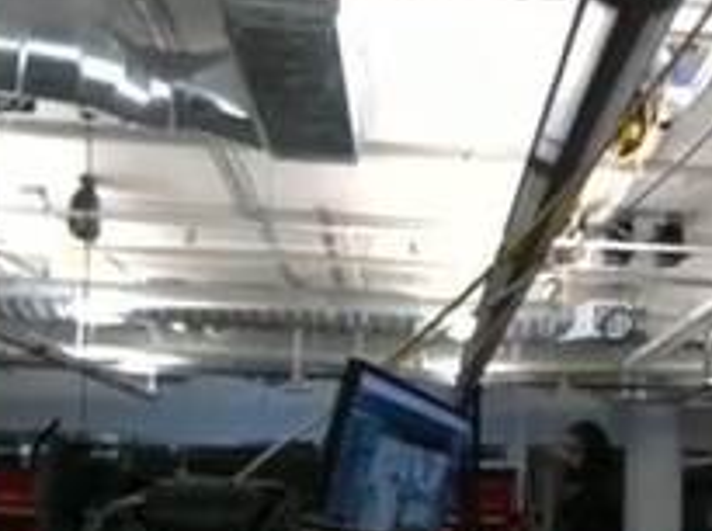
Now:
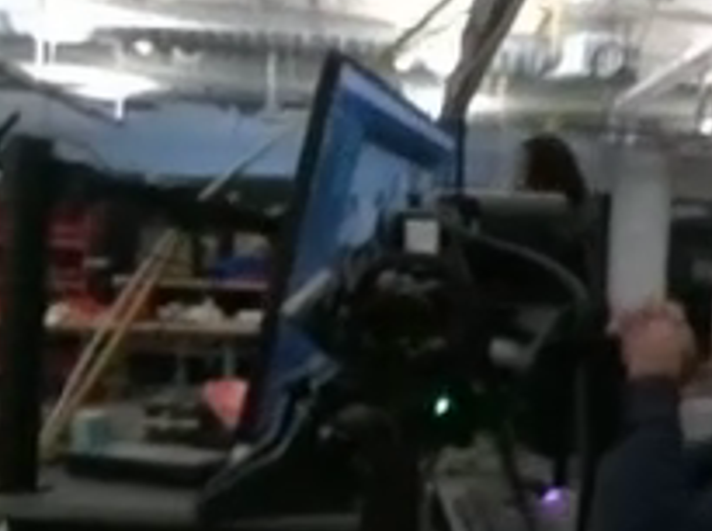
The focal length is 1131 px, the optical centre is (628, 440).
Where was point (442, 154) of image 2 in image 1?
[457, 435]
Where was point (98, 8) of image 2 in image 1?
[137, 293]
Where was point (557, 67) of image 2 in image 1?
[569, 331]
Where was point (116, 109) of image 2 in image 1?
[149, 383]
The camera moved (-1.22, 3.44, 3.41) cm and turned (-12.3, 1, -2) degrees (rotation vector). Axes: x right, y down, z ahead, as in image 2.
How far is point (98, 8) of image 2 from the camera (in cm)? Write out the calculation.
Same point in image 1: (137, 293)
Lens distortion: small
Corrected for the turn = (137, 293) rotated by (12.3, -1, 2) degrees = (95, 14)
Shift in y = 14 − 8 = 6 px, too small to triangulate
Estimated depth ≈ 489.4 cm
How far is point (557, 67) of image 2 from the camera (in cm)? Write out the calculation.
Same point in image 1: (569, 331)
Lens distortion: small
Corrected for the turn = (569, 331) rotated by (12.3, -1, 2) degrees = (554, 74)
Shift in y = 74 − 67 = 7 px, too small to triangulate
Estimated depth ≈ 509.9 cm
